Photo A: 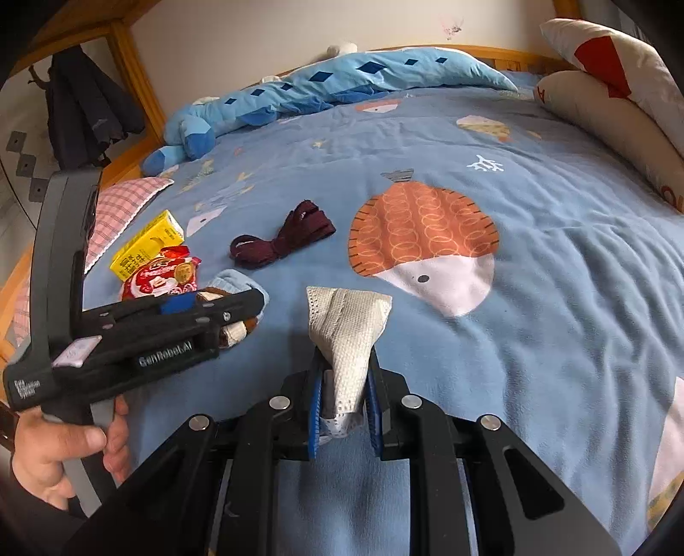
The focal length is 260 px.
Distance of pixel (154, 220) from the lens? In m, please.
0.296m
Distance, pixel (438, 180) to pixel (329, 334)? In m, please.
0.234m
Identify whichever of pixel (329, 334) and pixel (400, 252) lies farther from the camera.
pixel (400, 252)
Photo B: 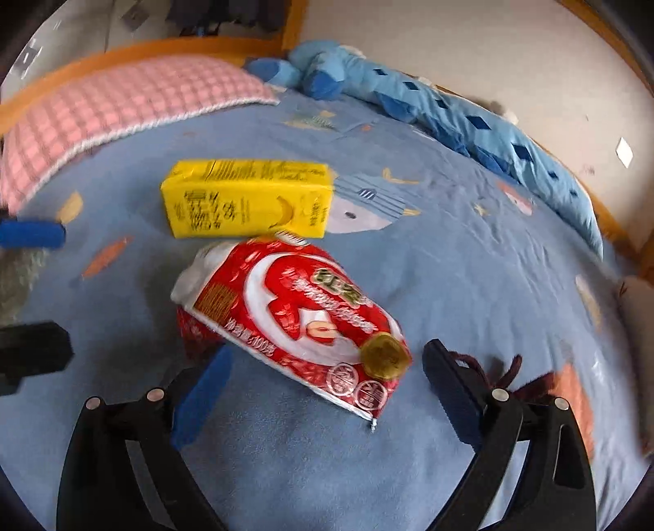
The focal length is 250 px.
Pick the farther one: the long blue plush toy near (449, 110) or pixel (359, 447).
the long blue plush toy near (449, 110)
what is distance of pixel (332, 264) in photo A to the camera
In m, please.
0.219m
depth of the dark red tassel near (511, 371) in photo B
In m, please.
0.137m
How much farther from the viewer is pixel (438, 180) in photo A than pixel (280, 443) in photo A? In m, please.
0.195m
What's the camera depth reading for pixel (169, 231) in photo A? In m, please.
0.298m
